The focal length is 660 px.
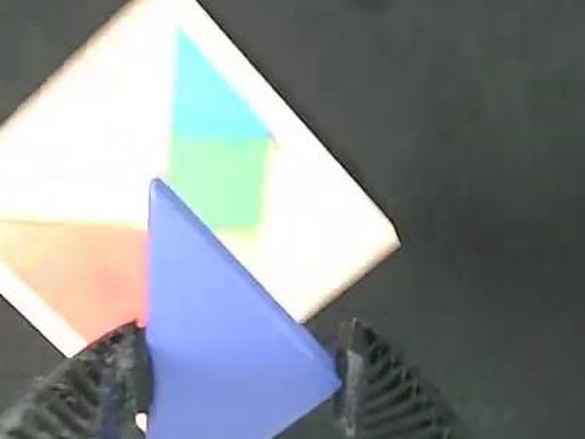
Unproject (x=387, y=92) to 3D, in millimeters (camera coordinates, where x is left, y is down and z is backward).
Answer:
(-34, -46, -245)

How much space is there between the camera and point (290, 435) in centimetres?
26.4

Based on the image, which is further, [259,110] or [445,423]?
[259,110]

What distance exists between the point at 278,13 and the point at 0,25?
0.099 metres

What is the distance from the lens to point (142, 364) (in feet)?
0.389

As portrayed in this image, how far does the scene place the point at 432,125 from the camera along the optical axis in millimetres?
249

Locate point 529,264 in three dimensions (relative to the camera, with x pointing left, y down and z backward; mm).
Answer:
(-89, 17, -262)

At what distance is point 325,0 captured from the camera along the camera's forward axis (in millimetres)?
237

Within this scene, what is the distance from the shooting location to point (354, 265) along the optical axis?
254 mm

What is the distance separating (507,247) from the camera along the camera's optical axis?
26.0cm

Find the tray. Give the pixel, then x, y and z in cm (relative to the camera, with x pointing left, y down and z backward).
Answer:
[369,228], at (-2.9, 0.3, -25.2)

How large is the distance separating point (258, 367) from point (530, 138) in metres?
0.171

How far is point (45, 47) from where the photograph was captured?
23.2 cm

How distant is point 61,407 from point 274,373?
41mm

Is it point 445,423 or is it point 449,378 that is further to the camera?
point 449,378

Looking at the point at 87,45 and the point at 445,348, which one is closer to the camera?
the point at 87,45

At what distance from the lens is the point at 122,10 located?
0.230m

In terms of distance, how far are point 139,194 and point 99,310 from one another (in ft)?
0.156
